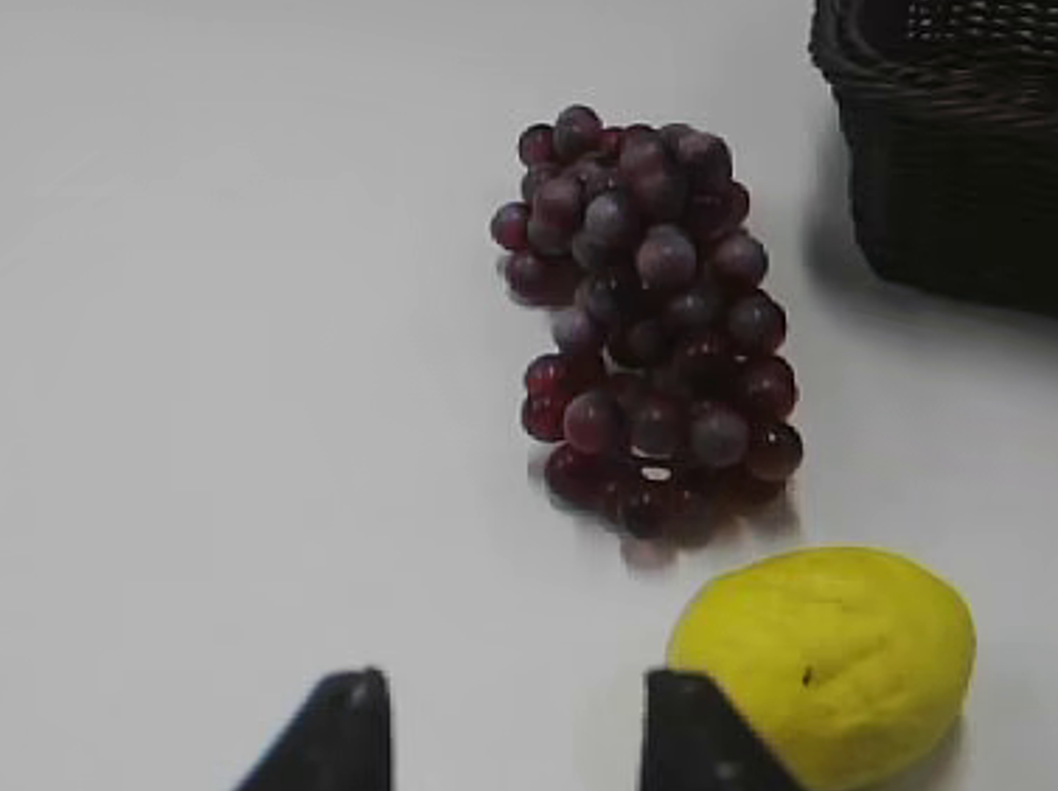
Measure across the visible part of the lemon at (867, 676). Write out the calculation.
Real size ≈ 6.4 cm
Endpoints: (744, 566), (945, 746)
Apparent size = sqrt((945 - 744)^2 + (746 - 566)^2) = 270 px
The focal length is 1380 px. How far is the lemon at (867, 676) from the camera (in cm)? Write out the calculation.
Distance from the camera = focal length * real size / apparent size = 1380 * 6.4 / 270 = 32.7 cm
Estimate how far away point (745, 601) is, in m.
0.341
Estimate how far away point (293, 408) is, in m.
0.458
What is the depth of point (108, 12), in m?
0.629
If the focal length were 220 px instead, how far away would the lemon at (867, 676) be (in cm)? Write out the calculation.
Distance from the camera = focal length * real size / apparent size = 220 * 6.4 / 270 = 5.2 cm
